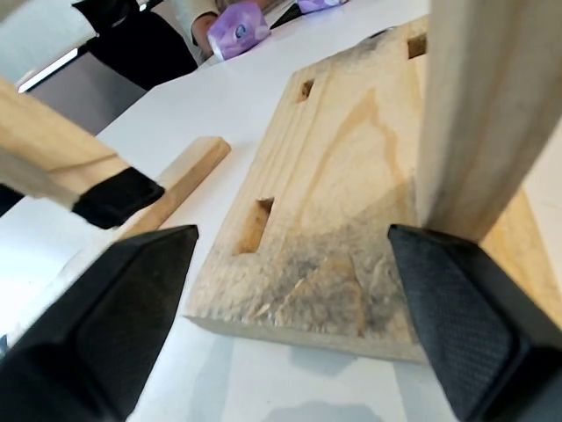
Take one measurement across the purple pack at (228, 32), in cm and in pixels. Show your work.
Physical span: about 12.3 cm
Opposite edges: (209, 42), (263, 15)
Span in pixels = sqrt((263 - 209)^2 + (42 - 15)^2) = 60 px
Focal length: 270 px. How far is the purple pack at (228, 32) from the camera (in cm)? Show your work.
Distance from the camera = focal length * physical span / span in pixels = 270 * 12.3 / 60 = 55.4 cm
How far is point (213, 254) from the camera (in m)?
0.138
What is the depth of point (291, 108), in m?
0.202
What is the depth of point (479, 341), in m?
0.054
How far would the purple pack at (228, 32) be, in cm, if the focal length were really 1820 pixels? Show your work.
Distance from the camera = focal length * physical span / span in pixels = 1820 * 12.3 / 60 = 373.1 cm
